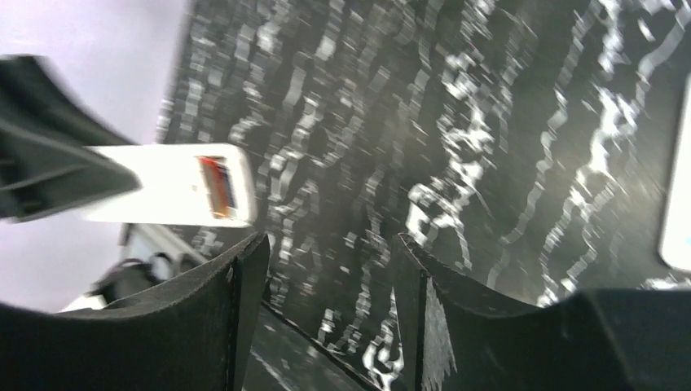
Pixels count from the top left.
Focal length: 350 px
What's the depth of the spot at pixel column 365, row 32 in this frame? No need to be exact. 417 mm
At what distance from the camera does the spot at pixel column 628, row 248 appear? No need to be exact. 258 mm
How far does the spot at pixel column 251, row 82 lie from the point of view of this shot? No need to be exact. 537 mm
Give me the depth of the spot at pixel column 188, row 84. No need to be exact. 645 mm
